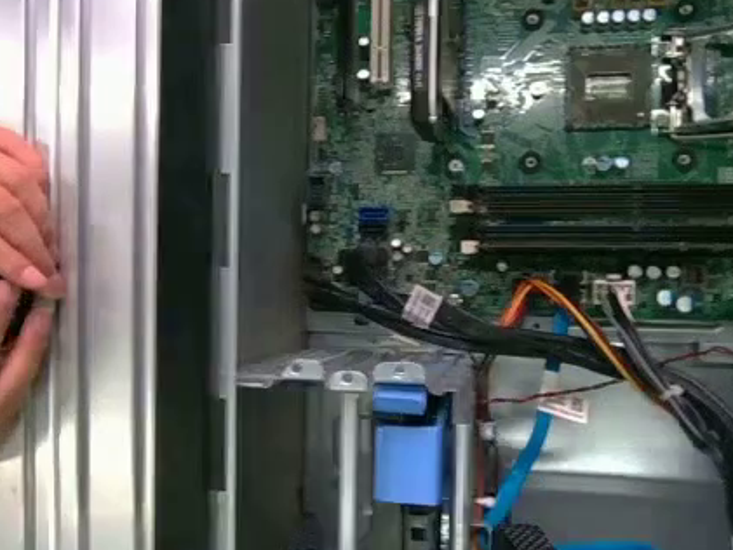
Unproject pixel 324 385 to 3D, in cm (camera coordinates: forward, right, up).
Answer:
(23.8, -1.4, -3.8)

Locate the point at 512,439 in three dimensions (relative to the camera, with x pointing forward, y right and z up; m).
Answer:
(0.373, 0.079, -0.089)

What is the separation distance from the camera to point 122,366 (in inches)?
16.74

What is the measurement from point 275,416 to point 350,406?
117 millimetres

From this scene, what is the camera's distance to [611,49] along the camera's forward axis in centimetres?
35.4

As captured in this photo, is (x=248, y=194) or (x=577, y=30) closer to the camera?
(x=248, y=194)

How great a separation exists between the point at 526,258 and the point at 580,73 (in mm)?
99

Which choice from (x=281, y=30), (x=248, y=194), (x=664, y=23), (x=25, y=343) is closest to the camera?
(x=248, y=194)

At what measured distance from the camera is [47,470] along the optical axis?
0.434 m

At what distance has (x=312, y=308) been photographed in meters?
0.384

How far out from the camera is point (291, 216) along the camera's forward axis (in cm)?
34.9

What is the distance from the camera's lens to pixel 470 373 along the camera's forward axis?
11.30 inches

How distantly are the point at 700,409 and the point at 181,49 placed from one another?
0.825 feet

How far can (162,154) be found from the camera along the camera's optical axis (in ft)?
0.758

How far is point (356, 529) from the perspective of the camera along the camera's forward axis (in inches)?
9.30

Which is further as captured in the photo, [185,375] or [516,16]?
[516,16]

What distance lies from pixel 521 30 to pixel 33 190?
0.302 meters

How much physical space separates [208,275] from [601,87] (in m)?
0.236

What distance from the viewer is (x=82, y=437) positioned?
0.433m

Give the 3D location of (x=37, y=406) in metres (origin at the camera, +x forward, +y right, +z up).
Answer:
(0.437, -0.210, -0.084)

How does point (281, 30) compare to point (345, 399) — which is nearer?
point (345, 399)

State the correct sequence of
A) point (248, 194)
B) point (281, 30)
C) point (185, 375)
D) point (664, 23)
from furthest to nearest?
point (664, 23), point (281, 30), point (248, 194), point (185, 375)

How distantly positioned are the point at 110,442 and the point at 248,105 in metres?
0.269
